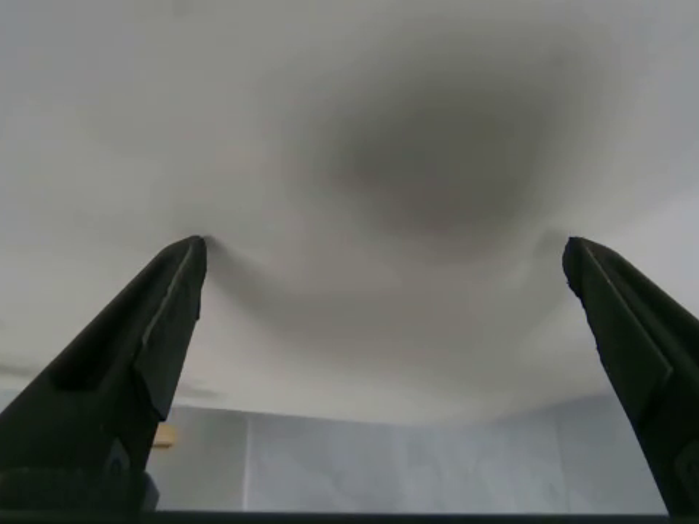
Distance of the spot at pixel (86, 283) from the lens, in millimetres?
213 mm.

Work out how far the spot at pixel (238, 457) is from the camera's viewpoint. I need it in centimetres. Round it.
83 cm.

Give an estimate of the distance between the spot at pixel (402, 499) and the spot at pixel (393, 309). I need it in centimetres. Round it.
59 cm.

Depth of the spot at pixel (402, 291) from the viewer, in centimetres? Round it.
24 cm.

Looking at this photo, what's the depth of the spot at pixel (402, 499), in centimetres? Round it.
73 cm.

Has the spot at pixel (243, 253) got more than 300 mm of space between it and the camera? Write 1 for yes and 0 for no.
0

